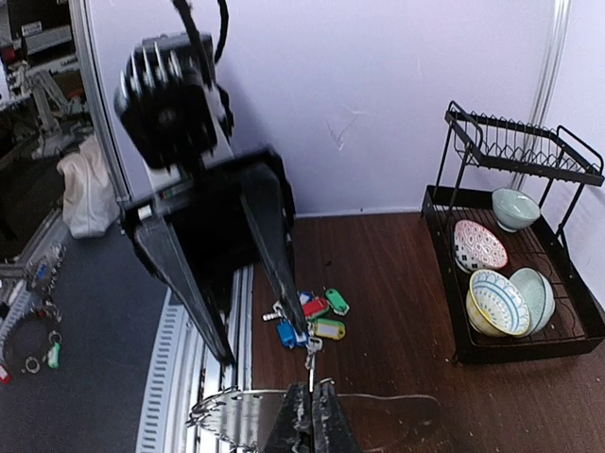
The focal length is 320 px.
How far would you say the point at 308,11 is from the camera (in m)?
0.501

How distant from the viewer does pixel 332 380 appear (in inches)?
15.94

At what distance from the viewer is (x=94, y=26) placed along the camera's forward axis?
0.446 meters

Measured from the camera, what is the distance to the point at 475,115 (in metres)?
0.538

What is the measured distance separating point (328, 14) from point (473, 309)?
0.557 metres

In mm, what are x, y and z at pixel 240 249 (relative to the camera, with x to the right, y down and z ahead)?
(-41, 16, 196)

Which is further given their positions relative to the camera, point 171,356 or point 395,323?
point 395,323

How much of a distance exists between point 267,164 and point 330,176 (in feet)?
1.804

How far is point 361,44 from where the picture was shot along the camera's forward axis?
548mm

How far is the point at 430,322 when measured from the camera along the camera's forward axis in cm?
47.7

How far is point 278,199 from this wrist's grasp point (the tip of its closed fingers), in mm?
99

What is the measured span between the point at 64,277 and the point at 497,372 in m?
0.807

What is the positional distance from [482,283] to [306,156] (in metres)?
0.437

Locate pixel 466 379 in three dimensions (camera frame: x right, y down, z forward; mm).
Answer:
(233, 228, 390)

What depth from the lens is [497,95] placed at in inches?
24.33

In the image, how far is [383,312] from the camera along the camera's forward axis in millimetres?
495

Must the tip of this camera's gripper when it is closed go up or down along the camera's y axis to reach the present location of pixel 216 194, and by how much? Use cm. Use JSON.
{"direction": "up", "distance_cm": 7.0}

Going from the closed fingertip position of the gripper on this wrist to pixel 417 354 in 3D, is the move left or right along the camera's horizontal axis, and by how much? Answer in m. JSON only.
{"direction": "right", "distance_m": 0.163}

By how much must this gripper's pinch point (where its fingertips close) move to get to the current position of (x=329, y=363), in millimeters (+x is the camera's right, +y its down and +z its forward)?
(31, 145, 335)

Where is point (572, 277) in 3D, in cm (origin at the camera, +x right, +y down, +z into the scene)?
(50.7, 10.4, 46.1)

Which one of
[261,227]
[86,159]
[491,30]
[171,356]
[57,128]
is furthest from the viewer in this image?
[57,128]

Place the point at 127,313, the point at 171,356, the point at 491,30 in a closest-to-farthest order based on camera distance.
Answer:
the point at 171,356 < the point at 127,313 < the point at 491,30

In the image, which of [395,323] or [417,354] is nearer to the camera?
[417,354]

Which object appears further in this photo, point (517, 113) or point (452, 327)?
point (517, 113)

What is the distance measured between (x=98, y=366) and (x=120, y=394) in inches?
2.60

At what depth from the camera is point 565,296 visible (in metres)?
0.464

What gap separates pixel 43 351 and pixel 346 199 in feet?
2.355
